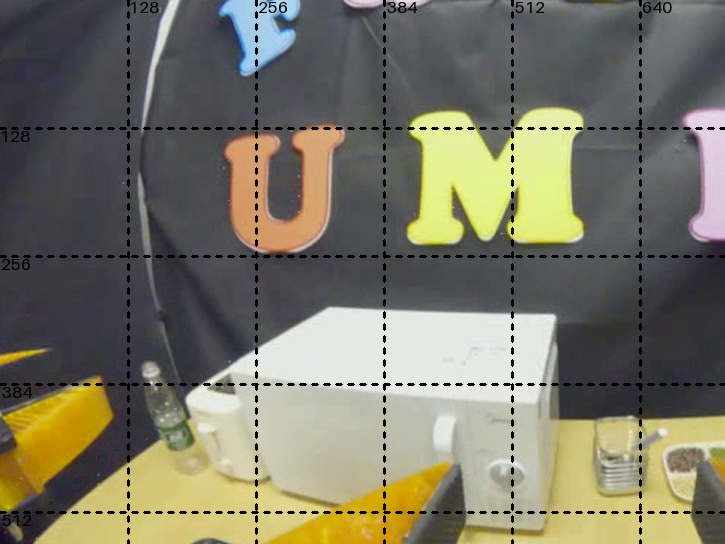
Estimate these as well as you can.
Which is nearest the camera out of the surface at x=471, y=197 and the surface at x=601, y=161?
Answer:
The surface at x=601, y=161.
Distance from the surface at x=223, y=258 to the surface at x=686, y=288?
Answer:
Approx. 1047 mm.
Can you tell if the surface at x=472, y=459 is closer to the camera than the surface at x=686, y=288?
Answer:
Yes.
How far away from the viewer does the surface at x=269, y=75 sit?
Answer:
Approx. 1030 mm.
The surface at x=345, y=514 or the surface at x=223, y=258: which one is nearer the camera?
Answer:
The surface at x=345, y=514.
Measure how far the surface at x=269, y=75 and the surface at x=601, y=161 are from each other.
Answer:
Approx. 796 mm.
